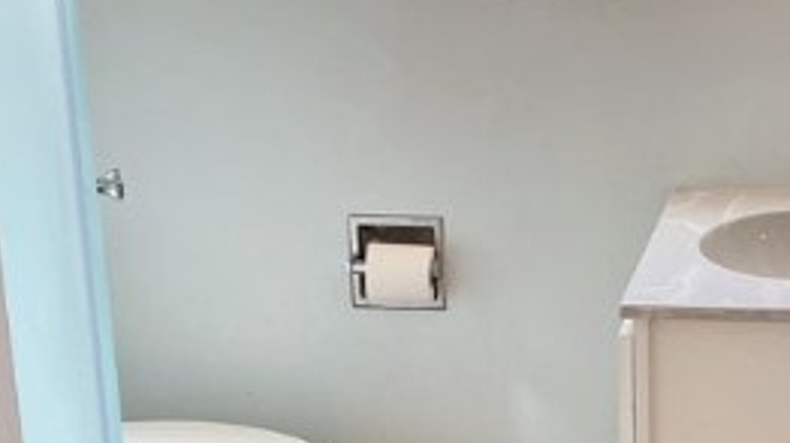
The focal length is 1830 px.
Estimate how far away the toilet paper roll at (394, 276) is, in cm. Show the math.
Edge pixels: (361, 275), (436, 275)
Actual size ≈ 12.5 cm
Apparent size = 436 - 361 = 75 px
Depth = focal length × actual size / apparent size = 1830 × 12.5 / 75 = 305.0 cm
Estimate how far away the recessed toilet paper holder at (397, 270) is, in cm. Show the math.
Edge pixels: (349, 264), (444, 264)
Actual size ≈ 16.1 cm
Apparent size = 444 - 349 = 95 px
Depth = focal length × actual size / apparent size = 1830 × 16.1 / 95 = 310.1 cm
